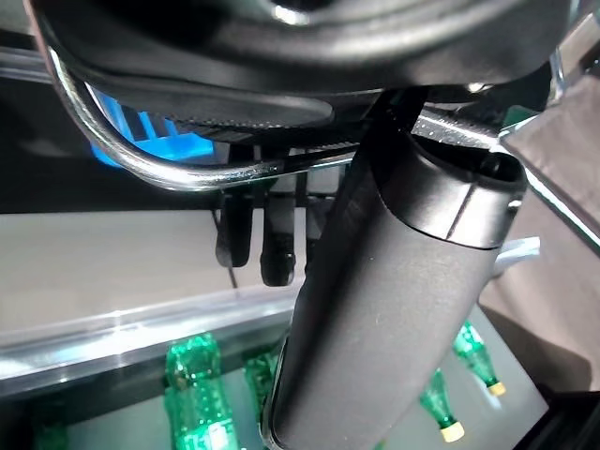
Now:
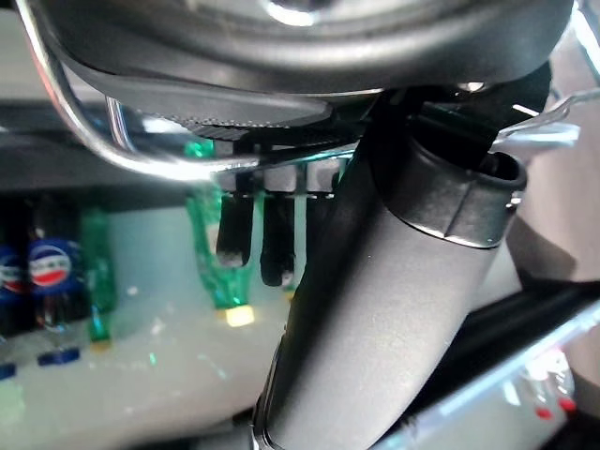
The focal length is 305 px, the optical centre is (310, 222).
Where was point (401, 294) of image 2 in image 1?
moved
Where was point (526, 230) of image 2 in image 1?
[545, 348]
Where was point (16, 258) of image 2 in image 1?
out of view
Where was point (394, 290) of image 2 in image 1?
moved
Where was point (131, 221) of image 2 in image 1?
[108, 430]
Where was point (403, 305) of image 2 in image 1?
moved
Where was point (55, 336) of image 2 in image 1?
out of view
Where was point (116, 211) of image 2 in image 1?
[91, 419]
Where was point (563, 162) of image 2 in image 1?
[554, 274]
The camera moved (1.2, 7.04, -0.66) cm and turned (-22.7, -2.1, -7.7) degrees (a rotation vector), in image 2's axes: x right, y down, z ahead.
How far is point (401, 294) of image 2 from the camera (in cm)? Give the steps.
In image 1: it moved, so can't triangulate
Depth by eye: about 7.8 cm
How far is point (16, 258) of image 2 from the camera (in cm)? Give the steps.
In image 1: out of view, so can't triangulate
Depth by eye: about 40.7 cm
